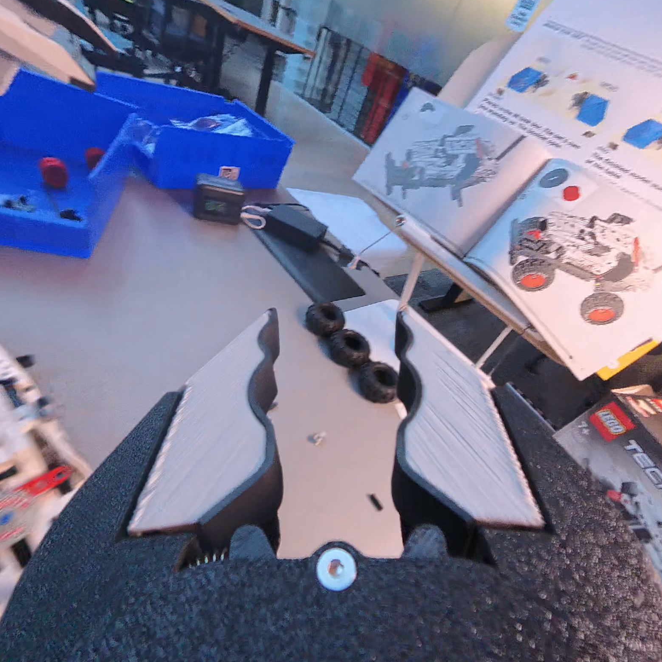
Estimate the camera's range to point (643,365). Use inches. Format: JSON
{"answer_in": 92.5}
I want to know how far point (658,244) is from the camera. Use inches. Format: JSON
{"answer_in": 11.4}
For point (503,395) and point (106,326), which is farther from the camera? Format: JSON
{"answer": "point (106,326)"}
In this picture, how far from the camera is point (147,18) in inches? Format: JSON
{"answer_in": 115.3}
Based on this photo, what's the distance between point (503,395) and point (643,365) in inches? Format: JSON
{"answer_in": 123.3}
